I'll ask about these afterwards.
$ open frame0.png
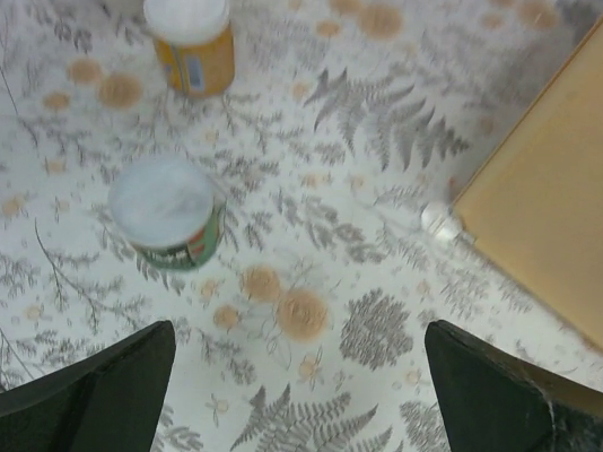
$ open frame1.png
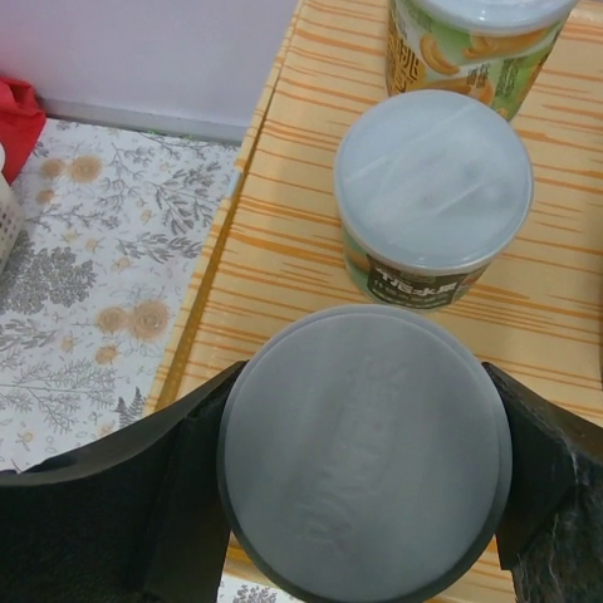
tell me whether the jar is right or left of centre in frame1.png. right
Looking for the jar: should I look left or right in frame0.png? left
